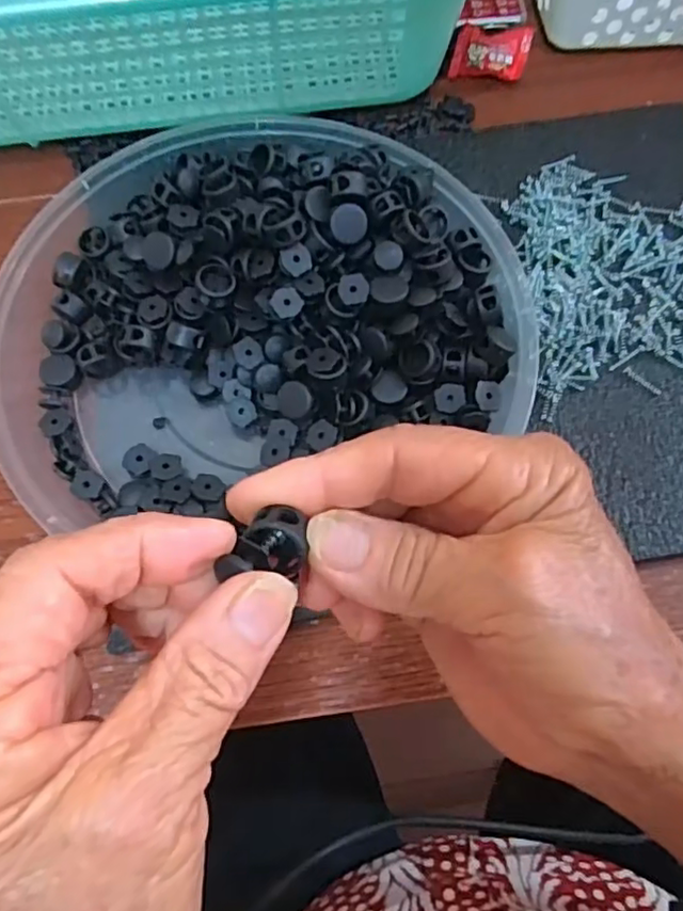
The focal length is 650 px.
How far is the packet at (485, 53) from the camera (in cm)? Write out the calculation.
Opposite edges: (452, 53), (529, 53)
Physical size ≈ 4.6 cm
Size in the image = 529 - 452 = 77 px
Distance = focal length * physical size / size in the image = 650 * 4.6 / 77 = 38.8 cm
